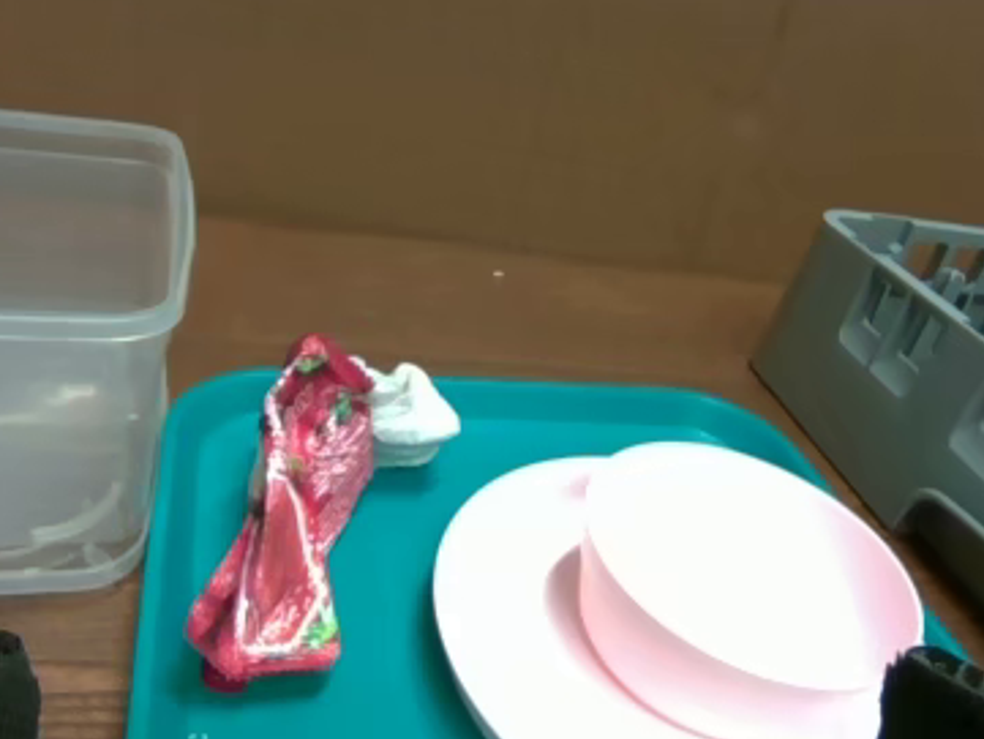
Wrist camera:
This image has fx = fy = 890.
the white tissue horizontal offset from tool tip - Left: 2 cm
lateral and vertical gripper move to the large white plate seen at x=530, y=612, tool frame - Right: 2 cm / down: 15 cm
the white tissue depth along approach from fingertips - 25 cm
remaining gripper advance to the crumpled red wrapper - 17 cm
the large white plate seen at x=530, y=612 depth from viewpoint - 32 cm
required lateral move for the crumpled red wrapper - Left
